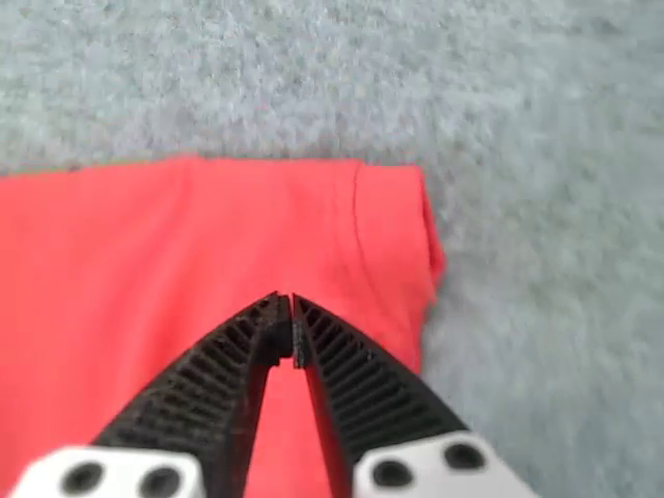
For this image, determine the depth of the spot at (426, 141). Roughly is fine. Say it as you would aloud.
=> Seventeen centimetres.
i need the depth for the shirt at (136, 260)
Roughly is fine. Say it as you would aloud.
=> Seventeen centimetres.
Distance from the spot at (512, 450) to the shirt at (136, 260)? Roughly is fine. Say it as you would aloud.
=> Sixteen centimetres.
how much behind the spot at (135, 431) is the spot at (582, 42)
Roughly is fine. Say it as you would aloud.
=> Nine centimetres.
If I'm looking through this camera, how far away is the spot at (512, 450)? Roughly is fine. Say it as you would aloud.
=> Nineteen centimetres.
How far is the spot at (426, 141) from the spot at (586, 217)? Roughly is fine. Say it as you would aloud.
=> Seven centimetres.
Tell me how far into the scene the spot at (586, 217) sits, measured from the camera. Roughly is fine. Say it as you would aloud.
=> Eighteen centimetres.
